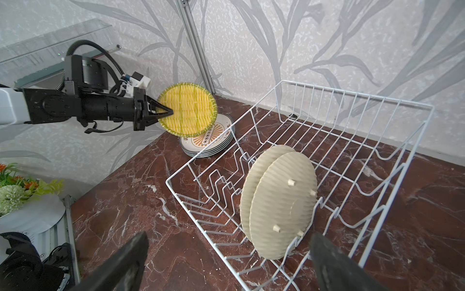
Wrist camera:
Determine whether the pale textured plate located at 283,203 is within 300 millimeters of the end-effector fingertips. Answer yes or no. -> Yes
